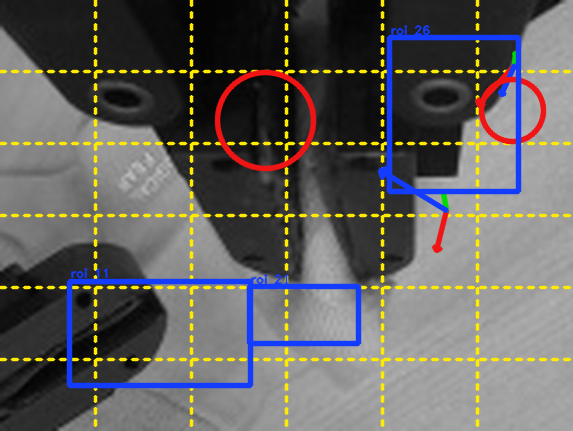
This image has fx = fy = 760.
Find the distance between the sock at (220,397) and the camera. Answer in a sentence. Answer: The camera is 21.4 cm from the sock at (220,397).
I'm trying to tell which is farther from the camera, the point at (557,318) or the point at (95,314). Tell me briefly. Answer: Looks like the point at (557,318).
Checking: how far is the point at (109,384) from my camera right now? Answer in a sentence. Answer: That's 15.4 cm.
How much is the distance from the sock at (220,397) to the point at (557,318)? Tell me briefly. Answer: Best guess: 9.7 cm.
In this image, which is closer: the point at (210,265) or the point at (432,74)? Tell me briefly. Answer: The point at (432,74), I think.
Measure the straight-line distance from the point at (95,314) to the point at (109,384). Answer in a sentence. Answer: It comes to 1.6 cm.
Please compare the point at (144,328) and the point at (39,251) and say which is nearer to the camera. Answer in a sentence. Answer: I'd say the point at (144,328).
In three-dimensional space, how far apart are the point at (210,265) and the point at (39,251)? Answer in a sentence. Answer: I get 4.8 cm.
